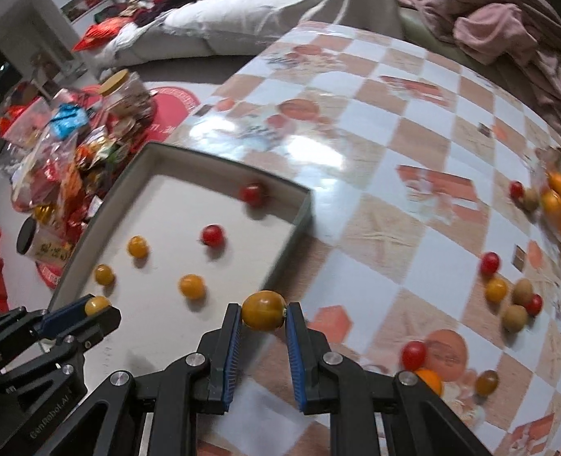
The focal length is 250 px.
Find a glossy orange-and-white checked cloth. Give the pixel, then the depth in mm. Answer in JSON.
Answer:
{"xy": [371, 132], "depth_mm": 255}

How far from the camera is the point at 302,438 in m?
0.147

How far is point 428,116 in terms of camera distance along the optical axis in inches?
10.10

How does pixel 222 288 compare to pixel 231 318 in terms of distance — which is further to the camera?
pixel 222 288

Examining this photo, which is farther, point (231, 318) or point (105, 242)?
point (105, 242)

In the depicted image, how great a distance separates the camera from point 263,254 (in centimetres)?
21.4

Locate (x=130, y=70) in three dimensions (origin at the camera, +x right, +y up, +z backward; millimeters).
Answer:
(-1354, 1521, -1704)

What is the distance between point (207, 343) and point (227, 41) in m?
1.408

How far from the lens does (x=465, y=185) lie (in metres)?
0.212

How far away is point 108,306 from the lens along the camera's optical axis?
0.463 ft

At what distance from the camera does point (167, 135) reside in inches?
24.20

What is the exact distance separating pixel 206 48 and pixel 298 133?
54.77 inches

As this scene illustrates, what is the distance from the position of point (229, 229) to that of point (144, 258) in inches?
3.74

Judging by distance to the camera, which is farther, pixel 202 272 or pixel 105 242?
pixel 105 242

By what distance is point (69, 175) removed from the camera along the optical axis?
45.5 cm

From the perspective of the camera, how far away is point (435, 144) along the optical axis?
9.37 inches

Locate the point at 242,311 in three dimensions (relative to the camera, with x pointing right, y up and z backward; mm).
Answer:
(-18, -41, -117)

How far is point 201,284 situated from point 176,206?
3.96 inches

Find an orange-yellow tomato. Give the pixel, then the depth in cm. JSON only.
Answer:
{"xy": [263, 311], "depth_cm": 11.2}
